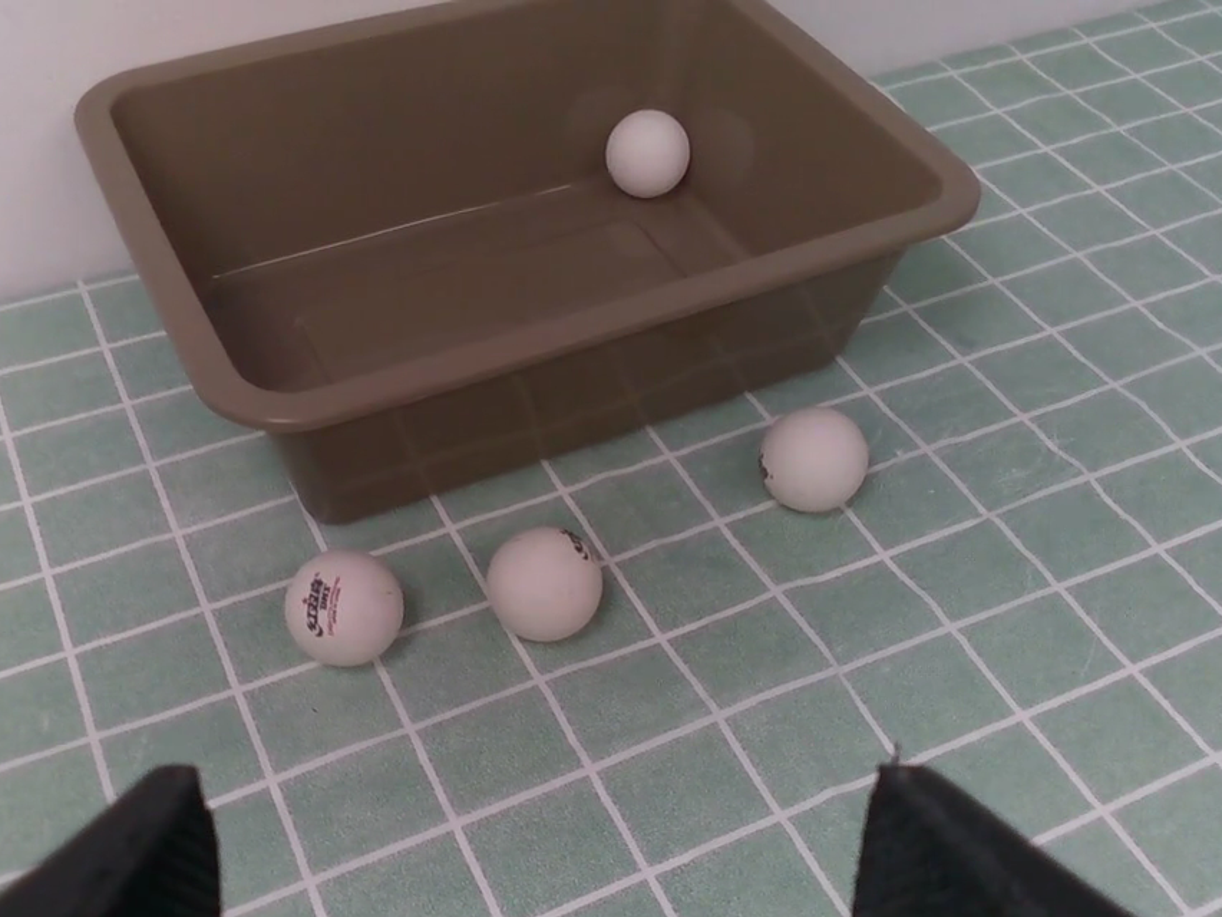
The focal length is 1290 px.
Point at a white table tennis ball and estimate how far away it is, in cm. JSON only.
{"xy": [545, 568], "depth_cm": 43.0}
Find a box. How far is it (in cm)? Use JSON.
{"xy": [443, 313], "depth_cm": 57.3}
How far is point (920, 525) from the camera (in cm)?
49.7
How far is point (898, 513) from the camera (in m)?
0.50
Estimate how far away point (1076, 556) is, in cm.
48.8
